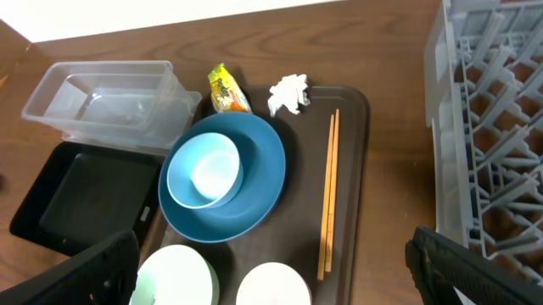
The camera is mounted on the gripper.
**Question:** how far away is point <470, 102> from the camera in this shot
**Answer:** Around 37.8 centimetres

**Question:** Less than 62 centimetres from the camera: is that where point <333, 246> is? Yes or no?
**Answer:** Yes

**Question:** Can you tell how far point <165, 117> is from the camera?
**Answer:** Around 46.2 centimetres

**Question:** I'm wondering how far point <81, 140> is from point <426, 71>.
**Answer:** Around 68.4 centimetres

**Question:** What is the distance between the camera and point <81, 140>?
**Answer:** Around 59.7 centimetres

**Question:** Estimate the distance that separates point <226, 285> and point <89, 43>.
**Answer:** Around 76.9 centimetres

**Question:** how far is it point <470, 102> to point <165, 117>
**Answer:** Around 46.1 centimetres

**Question:** Looking at this photo, is point <89, 43> or point <426, 71> farther from where the picture was taken?
**Answer:** Point <89, 43>

